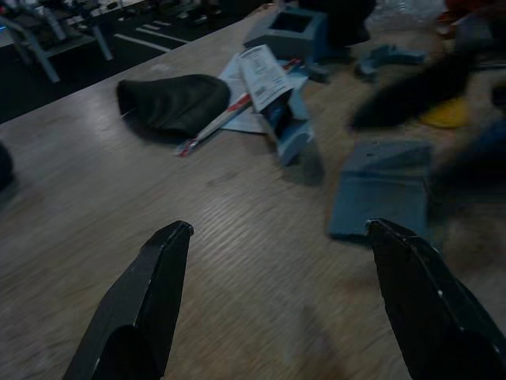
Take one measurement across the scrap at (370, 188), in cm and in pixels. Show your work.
Actual size ≈ 4.8 cm
Opposite edges: (336, 187), (426, 192)
Apparent size = sqrt((426 - 336)^2 + (192 - 187)^2) = 90 px
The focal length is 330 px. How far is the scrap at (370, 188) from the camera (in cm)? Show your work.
Depth = focal length * actual size / apparent size = 330 * 4.8 / 90 = 17.6 cm
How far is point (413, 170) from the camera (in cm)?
18.7
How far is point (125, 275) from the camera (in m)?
0.07
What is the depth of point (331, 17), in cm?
31.9
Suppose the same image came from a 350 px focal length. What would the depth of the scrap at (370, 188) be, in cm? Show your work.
Depth = focal length * actual size / apparent size = 350 * 4.8 / 90 = 18.7 cm
